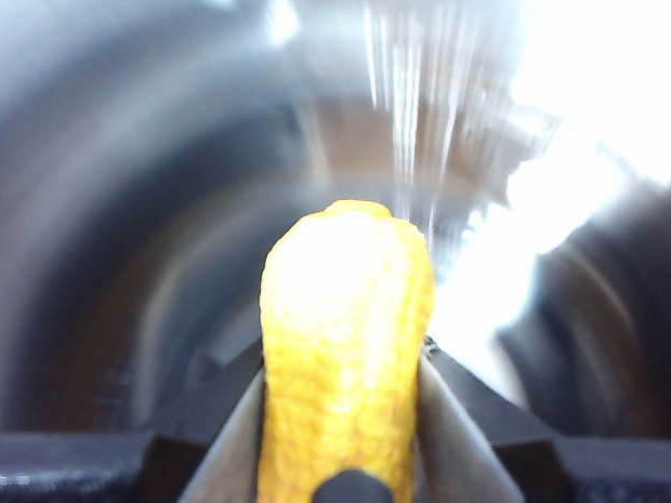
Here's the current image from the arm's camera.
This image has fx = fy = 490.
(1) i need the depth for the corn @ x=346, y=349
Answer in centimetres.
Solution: 9.4 centimetres
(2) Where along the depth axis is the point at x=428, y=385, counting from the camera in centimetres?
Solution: 11.0 centimetres
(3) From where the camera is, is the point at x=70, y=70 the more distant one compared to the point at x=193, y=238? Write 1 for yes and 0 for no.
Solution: 0
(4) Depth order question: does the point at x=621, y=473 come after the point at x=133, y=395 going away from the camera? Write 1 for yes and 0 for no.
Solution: 0
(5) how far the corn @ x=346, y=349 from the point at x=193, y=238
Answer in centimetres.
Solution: 11.2 centimetres
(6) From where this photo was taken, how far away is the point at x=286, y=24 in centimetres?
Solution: 13.9 centimetres
